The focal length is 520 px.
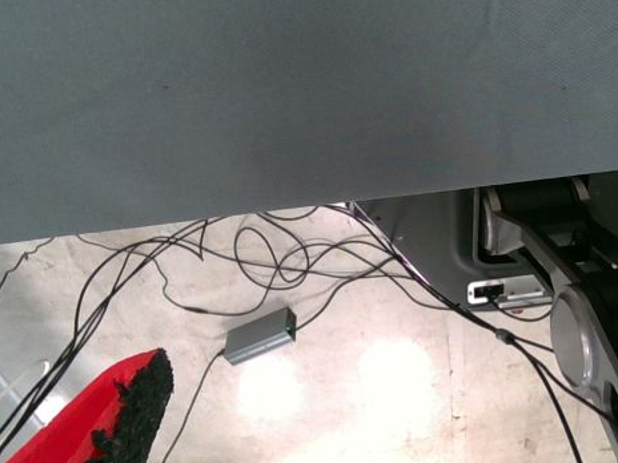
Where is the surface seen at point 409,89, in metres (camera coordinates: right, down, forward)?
(0.040, -0.056, 0.204)

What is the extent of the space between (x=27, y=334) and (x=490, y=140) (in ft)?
5.34

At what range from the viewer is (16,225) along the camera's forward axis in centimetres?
24.1

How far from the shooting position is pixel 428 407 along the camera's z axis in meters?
1.70

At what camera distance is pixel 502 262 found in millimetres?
938

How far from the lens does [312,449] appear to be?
6.031 feet

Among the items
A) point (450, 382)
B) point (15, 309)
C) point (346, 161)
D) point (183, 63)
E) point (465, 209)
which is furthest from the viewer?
point (450, 382)

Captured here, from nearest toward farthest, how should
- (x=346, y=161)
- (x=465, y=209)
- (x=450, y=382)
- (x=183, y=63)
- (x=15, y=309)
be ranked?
1. (x=183, y=63)
2. (x=346, y=161)
3. (x=465, y=209)
4. (x=15, y=309)
5. (x=450, y=382)

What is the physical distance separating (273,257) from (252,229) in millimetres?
100

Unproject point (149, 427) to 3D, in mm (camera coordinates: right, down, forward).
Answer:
(-27, 33, 88)

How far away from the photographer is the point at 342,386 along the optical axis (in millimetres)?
1635

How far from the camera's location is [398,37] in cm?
19.3

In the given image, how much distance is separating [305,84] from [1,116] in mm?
119

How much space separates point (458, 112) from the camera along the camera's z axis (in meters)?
0.21

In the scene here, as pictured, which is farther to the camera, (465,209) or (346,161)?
(465,209)

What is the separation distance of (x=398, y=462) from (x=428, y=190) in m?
1.91

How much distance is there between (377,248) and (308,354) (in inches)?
17.35

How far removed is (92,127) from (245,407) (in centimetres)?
162.3

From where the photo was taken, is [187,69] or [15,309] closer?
[187,69]

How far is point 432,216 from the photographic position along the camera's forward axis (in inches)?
35.37

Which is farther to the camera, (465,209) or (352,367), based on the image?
(352,367)

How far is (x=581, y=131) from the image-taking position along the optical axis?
0.21 metres

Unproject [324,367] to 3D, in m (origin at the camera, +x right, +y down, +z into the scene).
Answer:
(0.048, 0.421, 1.585)
